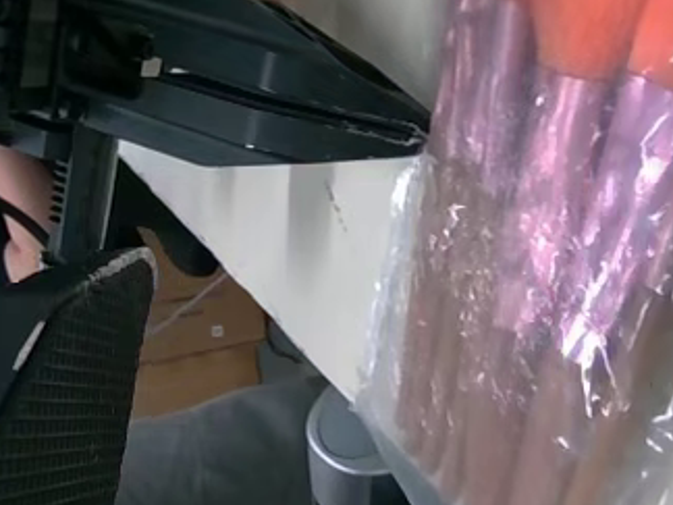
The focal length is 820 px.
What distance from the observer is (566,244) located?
11.2cm

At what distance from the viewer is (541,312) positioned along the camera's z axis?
0.396 ft

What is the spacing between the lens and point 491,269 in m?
0.133

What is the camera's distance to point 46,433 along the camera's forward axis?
0.071 m

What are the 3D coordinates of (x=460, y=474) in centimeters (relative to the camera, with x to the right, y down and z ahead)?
(2.2, 4.0, 14.9)

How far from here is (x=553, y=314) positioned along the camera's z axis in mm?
118

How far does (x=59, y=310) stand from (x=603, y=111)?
7.1 centimetres

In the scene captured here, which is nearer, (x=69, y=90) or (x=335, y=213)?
(x=69, y=90)

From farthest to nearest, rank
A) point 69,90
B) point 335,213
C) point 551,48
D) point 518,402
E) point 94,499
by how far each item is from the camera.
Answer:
point 335,213 > point 69,90 > point 518,402 > point 551,48 > point 94,499

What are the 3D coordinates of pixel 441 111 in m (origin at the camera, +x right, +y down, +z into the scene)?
(0.018, -0.024, 0.138)

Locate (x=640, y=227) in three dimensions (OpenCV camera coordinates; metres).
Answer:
(0.038, -0.003, 0.100)

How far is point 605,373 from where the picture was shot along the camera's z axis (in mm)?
112

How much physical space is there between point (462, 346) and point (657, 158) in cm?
5.8

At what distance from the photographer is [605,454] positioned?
0.117m

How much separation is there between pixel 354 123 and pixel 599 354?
5.6 cm

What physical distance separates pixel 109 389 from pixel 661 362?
0.224 feet

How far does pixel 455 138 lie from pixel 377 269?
42 millimetres

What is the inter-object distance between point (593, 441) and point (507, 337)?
0.021m

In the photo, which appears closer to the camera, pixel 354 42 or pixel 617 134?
pixel 617 134

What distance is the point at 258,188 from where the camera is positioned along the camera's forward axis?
0.221 metres

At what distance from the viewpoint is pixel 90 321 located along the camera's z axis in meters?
0.082

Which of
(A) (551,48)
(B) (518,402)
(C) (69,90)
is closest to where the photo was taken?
(A) (551,48)

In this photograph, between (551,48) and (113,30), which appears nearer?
(551,48)
